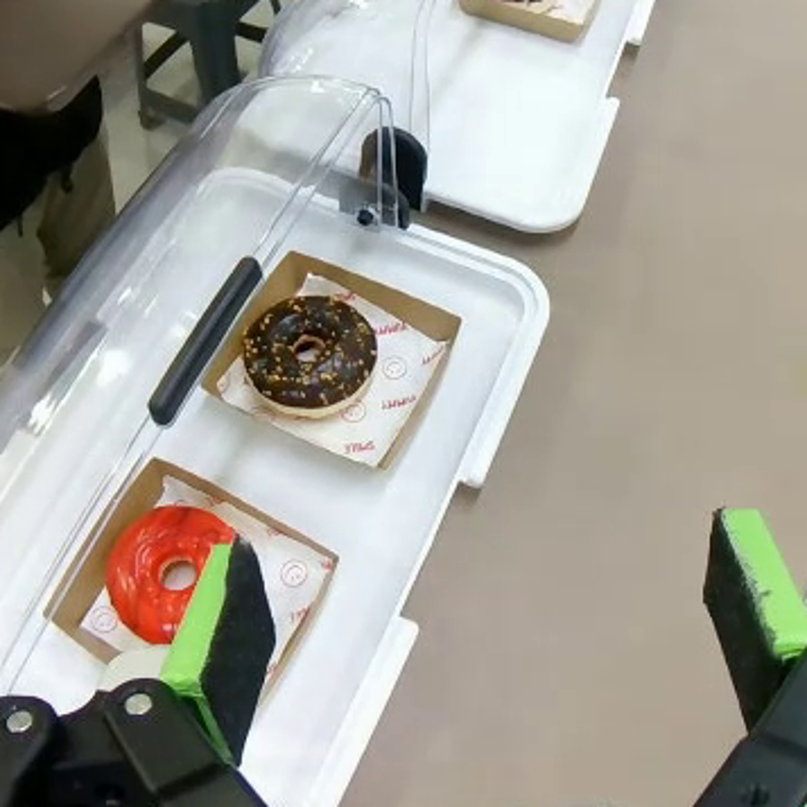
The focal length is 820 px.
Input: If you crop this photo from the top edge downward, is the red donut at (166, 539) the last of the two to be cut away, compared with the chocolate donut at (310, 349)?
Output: yes
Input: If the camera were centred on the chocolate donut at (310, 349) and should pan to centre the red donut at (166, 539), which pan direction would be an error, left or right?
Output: right
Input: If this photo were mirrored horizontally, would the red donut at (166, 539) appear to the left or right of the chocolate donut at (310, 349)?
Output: right
